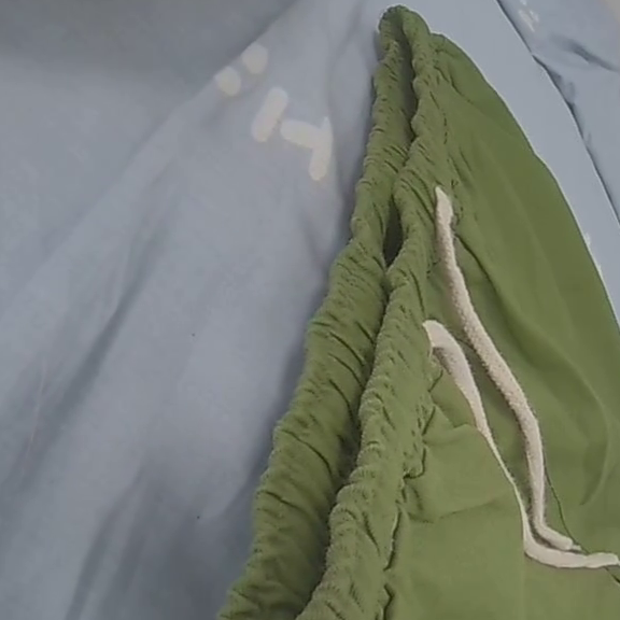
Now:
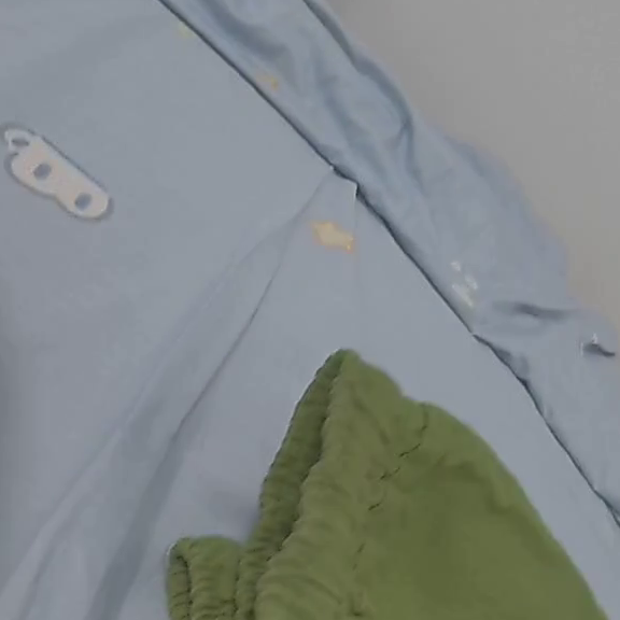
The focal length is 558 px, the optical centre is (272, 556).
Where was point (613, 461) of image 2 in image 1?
out of view
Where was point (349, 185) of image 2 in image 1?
out of view
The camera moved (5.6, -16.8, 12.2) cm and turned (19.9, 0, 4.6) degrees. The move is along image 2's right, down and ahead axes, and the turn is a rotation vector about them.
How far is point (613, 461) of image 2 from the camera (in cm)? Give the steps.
Same point in image 1: out of view, so can't triangulate
Estimated depth ≈ 55.8 cm
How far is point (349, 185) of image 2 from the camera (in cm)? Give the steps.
Same point in image 1: out of view, so can't triangulate
Estimated depth ≈ 38.3 cm
